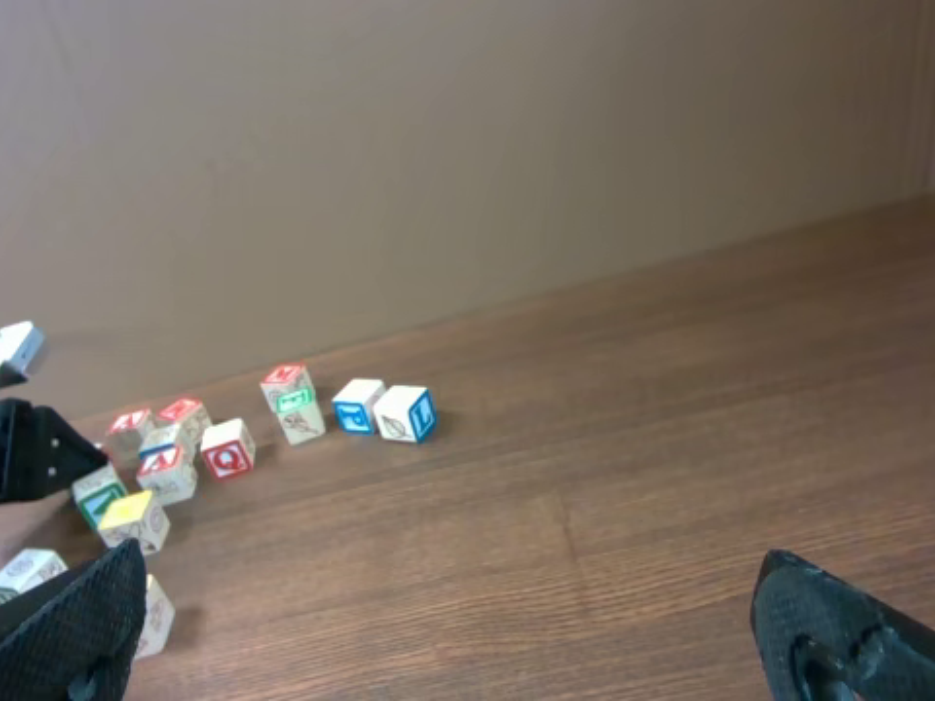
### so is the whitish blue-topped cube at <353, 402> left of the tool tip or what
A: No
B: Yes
B: Yes

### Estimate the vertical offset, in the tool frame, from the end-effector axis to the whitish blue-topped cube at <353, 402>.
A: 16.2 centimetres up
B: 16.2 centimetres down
B: 16.2 centimetres down

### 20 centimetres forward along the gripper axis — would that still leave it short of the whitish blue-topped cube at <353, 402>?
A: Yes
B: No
A: Yes

